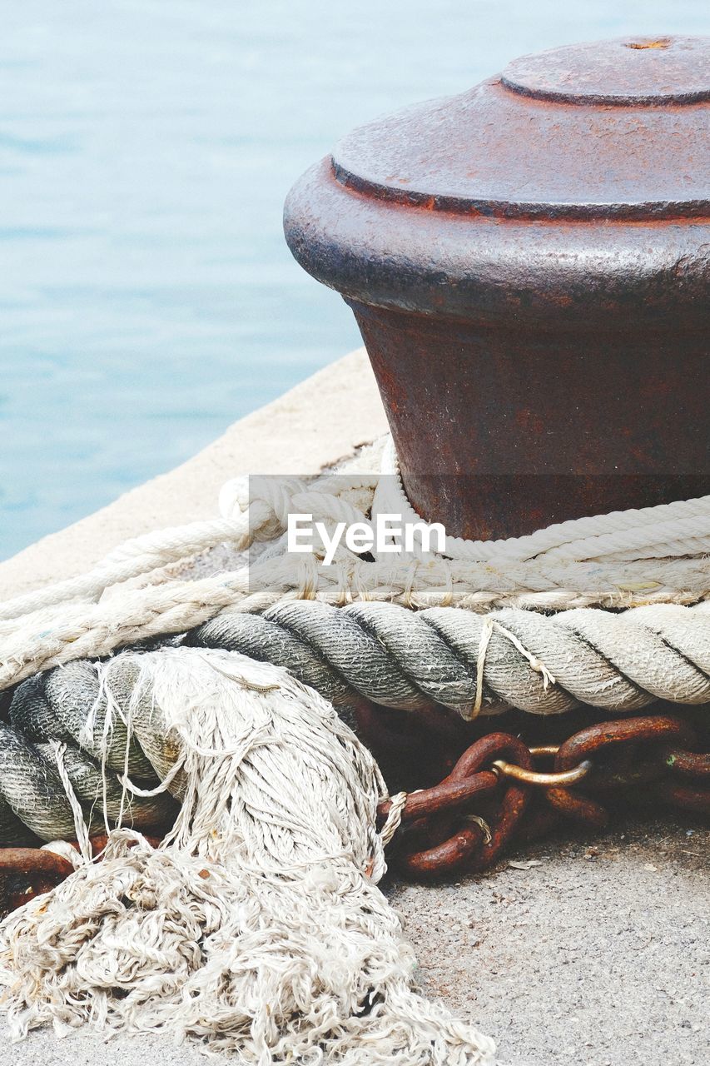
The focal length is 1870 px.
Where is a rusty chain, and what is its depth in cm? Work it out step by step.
Pixel: (549, 790)
Opposite edges: (395, 838), (696, 745)
Apparent size = sqrt((696 - 395)^2 + (838 - 745)^2) = 315 px
True size: about 30.0 cm
Depth = focal length * true size / apparent size = 1870 * 30.0 / 315 = 178.1 cm
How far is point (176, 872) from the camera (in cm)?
167.9
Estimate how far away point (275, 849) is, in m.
1.686
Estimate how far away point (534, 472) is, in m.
1.872
